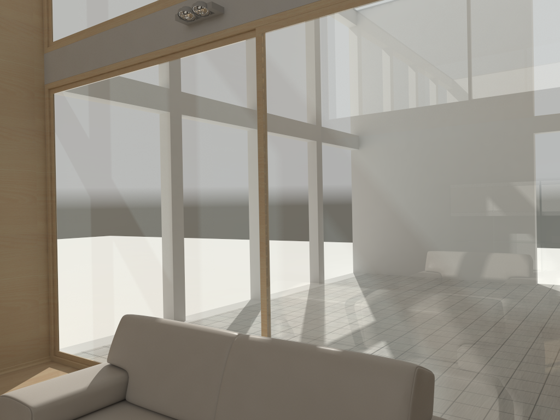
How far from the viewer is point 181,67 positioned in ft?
12.0

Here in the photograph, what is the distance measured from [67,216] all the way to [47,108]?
1.09 meters

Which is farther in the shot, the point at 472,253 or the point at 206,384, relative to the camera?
the point at 472,253

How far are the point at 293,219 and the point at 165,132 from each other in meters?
1.38

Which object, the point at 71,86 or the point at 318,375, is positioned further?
the point at 71,86

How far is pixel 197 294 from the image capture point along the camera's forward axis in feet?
11.8

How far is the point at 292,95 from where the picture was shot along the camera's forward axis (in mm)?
3060

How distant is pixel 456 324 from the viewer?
2.49 m

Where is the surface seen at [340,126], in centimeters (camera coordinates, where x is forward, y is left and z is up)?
(287, -36, 50)

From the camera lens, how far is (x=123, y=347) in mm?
2682

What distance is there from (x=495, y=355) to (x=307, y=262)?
1157mm

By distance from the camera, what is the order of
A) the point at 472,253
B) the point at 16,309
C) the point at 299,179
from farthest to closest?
the point at 16,309 > the point at 299,179 > the point at 472,253

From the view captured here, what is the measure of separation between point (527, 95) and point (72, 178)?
3842 millimetres

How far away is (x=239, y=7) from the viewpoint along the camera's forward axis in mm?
3297

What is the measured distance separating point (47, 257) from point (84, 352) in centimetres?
101

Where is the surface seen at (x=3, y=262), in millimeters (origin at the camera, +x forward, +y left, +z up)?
(4409, 2513, -480)

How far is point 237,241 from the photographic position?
11.1 ft

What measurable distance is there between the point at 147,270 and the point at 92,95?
169cm

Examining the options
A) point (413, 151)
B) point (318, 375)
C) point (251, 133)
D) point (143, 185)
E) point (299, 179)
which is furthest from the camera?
point (143, 185)

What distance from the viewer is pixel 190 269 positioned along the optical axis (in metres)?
3.65

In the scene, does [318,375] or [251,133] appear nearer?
[318,375]

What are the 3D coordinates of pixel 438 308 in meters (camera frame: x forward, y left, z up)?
(2.55, -0.83, -0.52)

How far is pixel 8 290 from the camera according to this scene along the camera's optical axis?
4.44 metres
